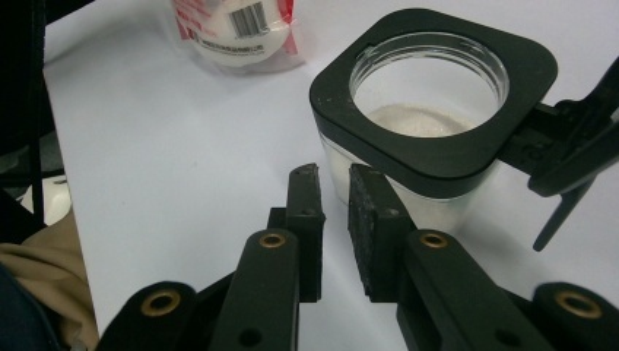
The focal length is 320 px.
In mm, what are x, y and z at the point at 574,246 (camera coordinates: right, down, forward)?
(129, 34, 152)

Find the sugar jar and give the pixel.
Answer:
(429, 125)

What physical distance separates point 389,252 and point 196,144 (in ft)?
0.673

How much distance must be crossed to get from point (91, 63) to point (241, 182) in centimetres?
26.8

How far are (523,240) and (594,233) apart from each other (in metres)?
0.032

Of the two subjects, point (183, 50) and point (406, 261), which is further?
point (183, 50)

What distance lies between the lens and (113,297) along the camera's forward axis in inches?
7.70

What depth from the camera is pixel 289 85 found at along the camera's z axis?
25.7 cm

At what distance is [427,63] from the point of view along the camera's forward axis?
14.3 cm

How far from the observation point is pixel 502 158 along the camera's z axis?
0.350 ft

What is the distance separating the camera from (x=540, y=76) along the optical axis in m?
0.111

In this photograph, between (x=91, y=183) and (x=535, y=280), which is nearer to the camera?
(x=535, y=280)

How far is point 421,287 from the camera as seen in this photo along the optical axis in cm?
6.3

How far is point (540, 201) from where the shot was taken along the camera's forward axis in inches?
6.55

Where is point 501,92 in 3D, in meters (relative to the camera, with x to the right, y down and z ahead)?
(0.073, -0.031, 0.118)

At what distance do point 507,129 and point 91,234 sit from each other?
0.850ft

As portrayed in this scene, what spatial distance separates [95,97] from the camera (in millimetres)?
313

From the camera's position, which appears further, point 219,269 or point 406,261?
point 219,269
